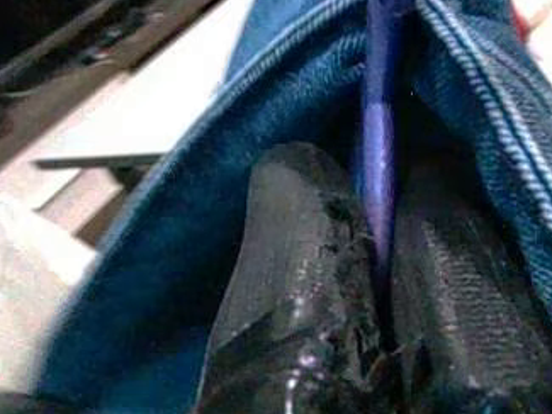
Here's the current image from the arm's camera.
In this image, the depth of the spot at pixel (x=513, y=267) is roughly 6.6 cm.
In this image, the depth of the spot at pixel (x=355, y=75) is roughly 9.1 cm.
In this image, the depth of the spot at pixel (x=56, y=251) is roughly 64.2 cm.
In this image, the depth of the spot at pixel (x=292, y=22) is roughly 9.5 cm.
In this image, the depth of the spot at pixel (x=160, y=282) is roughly 11.9 cm.
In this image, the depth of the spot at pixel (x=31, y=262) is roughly 64.3 cm.
